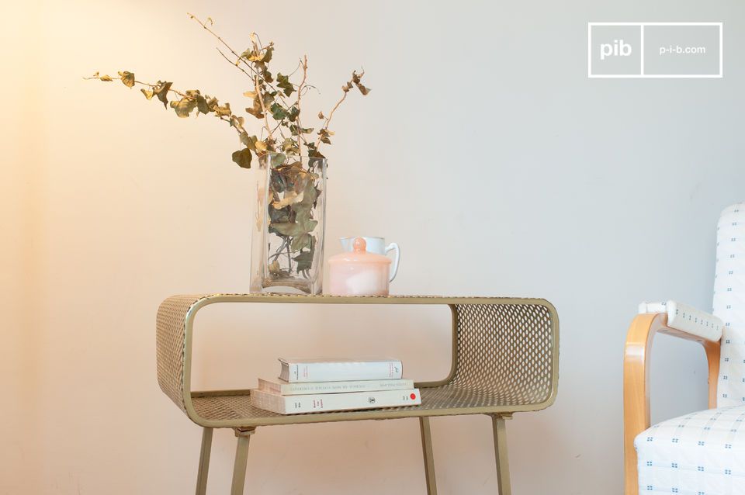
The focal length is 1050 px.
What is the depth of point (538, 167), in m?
1.980
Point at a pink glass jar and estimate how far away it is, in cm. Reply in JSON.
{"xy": [358, 272], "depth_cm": 149.8}
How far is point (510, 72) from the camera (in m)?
1.982
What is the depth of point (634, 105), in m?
2.016
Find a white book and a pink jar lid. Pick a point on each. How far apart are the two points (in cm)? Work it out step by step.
White book: at (333, 401), depth ≈ 146.1 cm
Pink jar lid: at (359, 255), depth ≈ 151.2 cm
Gap in the image plane ≈ 20.6 cm
Depth gap = 151.2 - 146.1 = 5.1 cm
Total distance = sqrt(gap in the image plane^2 + depth gap^2) = sqrt(20.6^2 + 5.1^2) = 21.2 cm
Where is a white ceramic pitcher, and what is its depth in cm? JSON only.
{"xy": [375, 249], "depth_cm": 156.8}
